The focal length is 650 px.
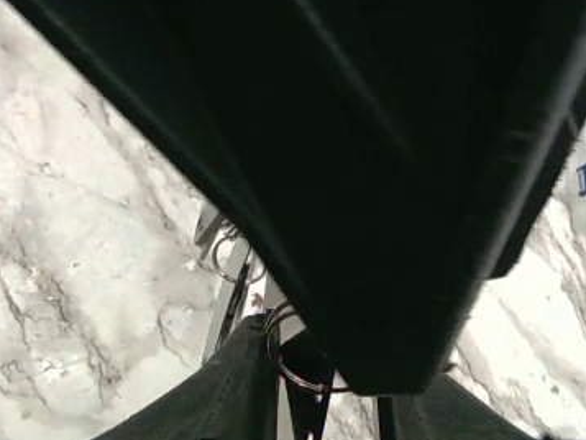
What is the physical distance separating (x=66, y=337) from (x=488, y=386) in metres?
0.281

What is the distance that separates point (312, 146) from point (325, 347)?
2.8 centimetres

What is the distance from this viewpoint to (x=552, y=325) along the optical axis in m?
0.493

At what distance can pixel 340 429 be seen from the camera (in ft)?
1.268

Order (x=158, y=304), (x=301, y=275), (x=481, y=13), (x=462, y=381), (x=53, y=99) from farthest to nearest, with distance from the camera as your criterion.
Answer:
(x=462, y=381), (x=53, y=99), (x=158, y=304), (x=301, y=275), (x=481, y=13)

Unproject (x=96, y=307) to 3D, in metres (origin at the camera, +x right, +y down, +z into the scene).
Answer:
(-0.106, 0.048, 0.359)

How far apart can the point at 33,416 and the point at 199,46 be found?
31.1 cm

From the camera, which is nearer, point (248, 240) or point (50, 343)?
point (248, 240)

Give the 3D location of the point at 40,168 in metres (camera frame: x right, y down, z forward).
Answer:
(-0.141, -0.029, 0.377)

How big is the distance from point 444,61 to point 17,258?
342 mm

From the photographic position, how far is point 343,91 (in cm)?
5.6

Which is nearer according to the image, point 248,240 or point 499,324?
point 248,240

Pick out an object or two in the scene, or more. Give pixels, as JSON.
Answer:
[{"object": "keyring", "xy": [301, 360]}]

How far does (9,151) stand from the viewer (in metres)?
0.374

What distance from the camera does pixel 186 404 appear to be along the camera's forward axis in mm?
92

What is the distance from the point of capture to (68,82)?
0.405 meters

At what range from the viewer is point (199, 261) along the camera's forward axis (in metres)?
0.389

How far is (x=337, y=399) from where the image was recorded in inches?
15.53
